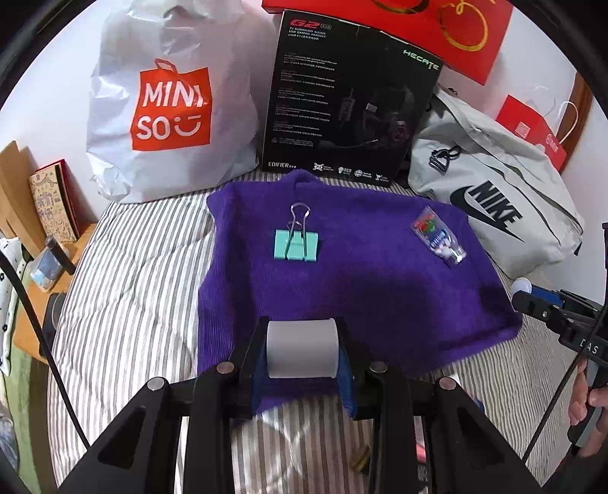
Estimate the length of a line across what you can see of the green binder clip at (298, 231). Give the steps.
True size ≈ 3.7 cm
Edge pixels: (276, 230), (315, 232)
Size in the image = sqrt((315 - 276)^2 + (232 - 230)^2) = 39 px
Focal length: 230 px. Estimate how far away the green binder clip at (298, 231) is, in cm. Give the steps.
Distance from the camera = focal length * true size / size in the image = 230 * 3.7 / 39 = 21.8 cm
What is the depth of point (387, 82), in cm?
20.7
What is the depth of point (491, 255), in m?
0.297
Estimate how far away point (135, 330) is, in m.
0.163
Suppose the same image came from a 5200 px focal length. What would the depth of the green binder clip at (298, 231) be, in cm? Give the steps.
Distance from the camera = focal length * true size / size in the image = 5200 * 3.7 / 39 = 493.3 cm
